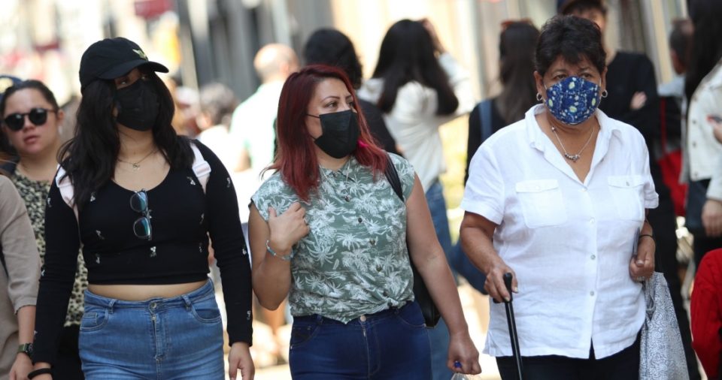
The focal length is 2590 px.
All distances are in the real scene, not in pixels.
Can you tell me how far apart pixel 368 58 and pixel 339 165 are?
28171 mm

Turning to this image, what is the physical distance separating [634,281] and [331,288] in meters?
1.19

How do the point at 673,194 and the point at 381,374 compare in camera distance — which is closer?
the point at 381,374

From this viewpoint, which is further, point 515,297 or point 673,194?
point 673,194

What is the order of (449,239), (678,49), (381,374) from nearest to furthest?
(381,374)
(449,239)
(678,49)

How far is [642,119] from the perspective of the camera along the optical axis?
13.9 m

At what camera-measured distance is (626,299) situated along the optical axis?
9.91 m

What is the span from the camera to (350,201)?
9969mm

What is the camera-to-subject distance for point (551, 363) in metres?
9.83

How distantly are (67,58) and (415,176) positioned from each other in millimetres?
67754

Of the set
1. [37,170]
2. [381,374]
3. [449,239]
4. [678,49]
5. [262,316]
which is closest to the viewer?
[381,374]

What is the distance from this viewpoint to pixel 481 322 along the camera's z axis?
18000mm

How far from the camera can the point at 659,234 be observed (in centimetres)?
1395

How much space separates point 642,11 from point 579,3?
463 inches

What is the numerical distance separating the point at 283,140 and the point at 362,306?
34.1 inches

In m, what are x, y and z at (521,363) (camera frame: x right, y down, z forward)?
(0.60, 0.65, 9.75)

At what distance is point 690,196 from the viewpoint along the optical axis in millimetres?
14086

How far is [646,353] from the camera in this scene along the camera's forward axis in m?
9.83

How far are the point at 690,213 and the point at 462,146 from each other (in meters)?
14.5

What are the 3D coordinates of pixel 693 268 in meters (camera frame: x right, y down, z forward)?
(1.95, 0.46, 15.20)

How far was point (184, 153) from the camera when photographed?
10359mm

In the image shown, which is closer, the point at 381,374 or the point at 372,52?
the point at 381,374

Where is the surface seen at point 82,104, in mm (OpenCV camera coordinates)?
(-1107, -342, 10289)
